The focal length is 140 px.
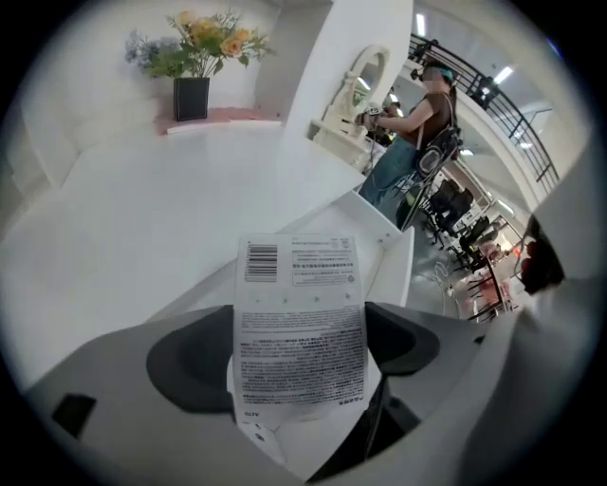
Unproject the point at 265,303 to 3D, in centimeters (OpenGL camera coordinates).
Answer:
(-2.4, -4.1, -8.7)

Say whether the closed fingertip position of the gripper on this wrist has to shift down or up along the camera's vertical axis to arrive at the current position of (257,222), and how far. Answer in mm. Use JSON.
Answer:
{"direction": "up", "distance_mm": 77}

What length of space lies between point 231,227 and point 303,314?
0.445 feet

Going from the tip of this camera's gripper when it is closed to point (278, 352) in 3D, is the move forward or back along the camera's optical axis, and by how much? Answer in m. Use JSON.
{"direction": "back", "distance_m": 0.034}

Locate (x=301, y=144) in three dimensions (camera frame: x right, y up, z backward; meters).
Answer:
(-0.004, 0.303, -0.403)

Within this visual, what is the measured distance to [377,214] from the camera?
0.414 metres

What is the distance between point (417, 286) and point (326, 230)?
1.740 meters

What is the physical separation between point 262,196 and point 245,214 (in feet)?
0.150

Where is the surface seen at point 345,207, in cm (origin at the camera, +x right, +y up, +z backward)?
(14.6, 11.2, -46.5)

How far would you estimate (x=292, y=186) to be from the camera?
256mm

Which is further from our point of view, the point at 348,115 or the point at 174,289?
the point at 348,115

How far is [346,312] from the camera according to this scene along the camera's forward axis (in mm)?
89

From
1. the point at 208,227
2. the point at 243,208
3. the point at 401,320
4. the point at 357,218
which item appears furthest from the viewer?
the point at 357,218

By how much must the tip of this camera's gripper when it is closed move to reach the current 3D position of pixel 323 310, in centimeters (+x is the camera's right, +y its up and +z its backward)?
(0.6, 0.7, 2.1)

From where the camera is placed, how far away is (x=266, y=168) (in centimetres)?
26.3

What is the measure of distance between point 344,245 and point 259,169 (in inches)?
9.22

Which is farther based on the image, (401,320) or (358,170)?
(358,170)

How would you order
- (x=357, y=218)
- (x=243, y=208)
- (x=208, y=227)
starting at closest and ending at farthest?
1. (x=208, y=227)
2. (x=243, y=208)
3. (x=357, y=218)

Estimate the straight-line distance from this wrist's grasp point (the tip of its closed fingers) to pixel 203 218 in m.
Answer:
0.161

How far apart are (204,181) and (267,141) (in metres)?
0.243

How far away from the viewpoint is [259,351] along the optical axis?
7.5 cm

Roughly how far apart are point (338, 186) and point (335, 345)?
313 mm

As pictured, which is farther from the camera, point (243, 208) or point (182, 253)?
point (243, 208)

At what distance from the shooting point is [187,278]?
11.9 cm

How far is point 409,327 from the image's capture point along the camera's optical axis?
2.14 inches

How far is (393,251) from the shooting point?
0.387 m

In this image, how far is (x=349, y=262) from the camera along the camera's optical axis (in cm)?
10.1
